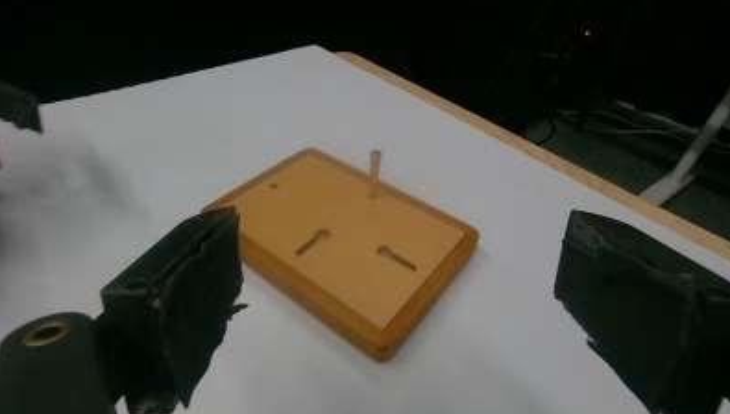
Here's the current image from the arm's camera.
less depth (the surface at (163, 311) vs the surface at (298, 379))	surface at (163, 311)
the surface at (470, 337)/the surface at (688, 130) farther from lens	surface at (688, 130)
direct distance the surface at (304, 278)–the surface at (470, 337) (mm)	110
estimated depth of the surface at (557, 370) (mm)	235
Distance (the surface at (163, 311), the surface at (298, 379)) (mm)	179
